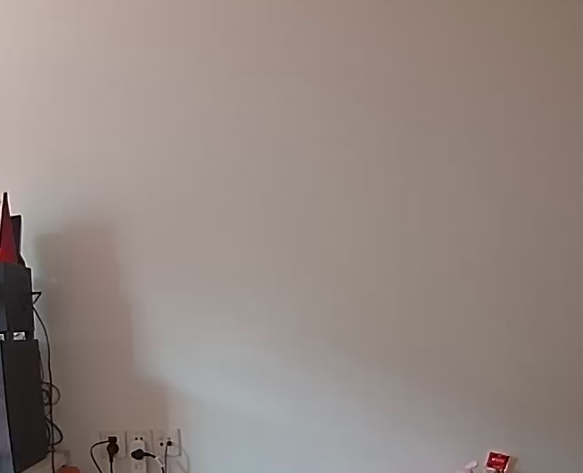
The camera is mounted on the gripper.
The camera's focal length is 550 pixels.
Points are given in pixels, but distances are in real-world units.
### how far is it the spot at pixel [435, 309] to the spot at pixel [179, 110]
About 1.05 m.

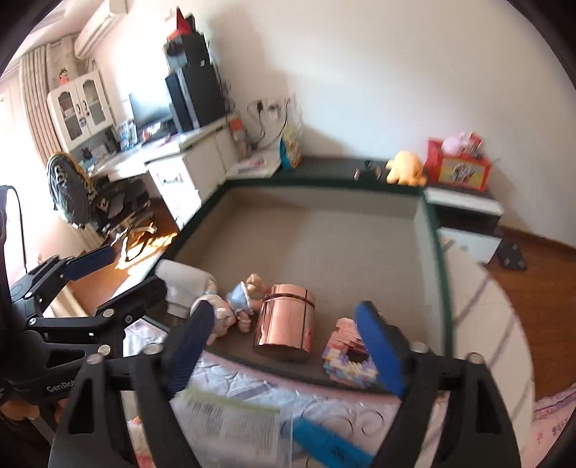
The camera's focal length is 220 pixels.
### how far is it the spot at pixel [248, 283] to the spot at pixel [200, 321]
About 0.09 m.

